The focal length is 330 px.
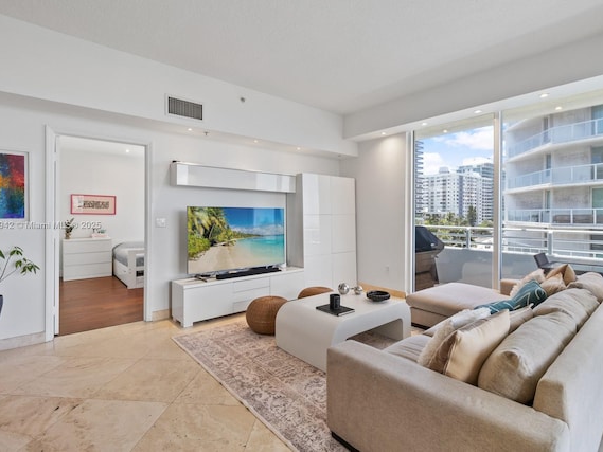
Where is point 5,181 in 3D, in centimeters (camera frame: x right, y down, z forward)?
(-279, -42, 310)

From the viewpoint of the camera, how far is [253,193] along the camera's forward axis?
191 inches

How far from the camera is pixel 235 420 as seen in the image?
2.06 meters

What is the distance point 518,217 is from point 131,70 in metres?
4.67

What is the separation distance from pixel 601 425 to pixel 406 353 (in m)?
0.94

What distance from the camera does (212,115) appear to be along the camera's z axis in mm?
4007

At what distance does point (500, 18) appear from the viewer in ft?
9.08

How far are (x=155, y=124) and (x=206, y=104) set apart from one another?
0.65 meters

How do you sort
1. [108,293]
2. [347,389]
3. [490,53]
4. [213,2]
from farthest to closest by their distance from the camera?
[108,293]
[490,53]
[213,2]
[347,389]

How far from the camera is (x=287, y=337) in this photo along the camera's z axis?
9.85 ft

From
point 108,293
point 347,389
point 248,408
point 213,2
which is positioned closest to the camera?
point 347,389

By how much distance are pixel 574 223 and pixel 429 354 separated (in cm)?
308

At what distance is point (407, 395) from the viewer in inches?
54.2

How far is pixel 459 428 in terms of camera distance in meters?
1.19

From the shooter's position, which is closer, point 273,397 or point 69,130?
point 273,397

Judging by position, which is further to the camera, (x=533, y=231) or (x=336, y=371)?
(x=533, y=231)

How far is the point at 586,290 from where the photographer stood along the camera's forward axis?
7.49 ft

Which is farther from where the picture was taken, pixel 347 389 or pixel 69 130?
pixel 69 130

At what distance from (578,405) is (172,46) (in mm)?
3948

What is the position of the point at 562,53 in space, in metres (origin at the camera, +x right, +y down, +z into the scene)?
(2.57, -1.70, 3.19)

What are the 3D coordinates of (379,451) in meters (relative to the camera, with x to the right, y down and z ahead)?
(0.37, 1.05, 1.52)

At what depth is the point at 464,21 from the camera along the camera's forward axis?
9.26ft

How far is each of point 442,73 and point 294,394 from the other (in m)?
3.77
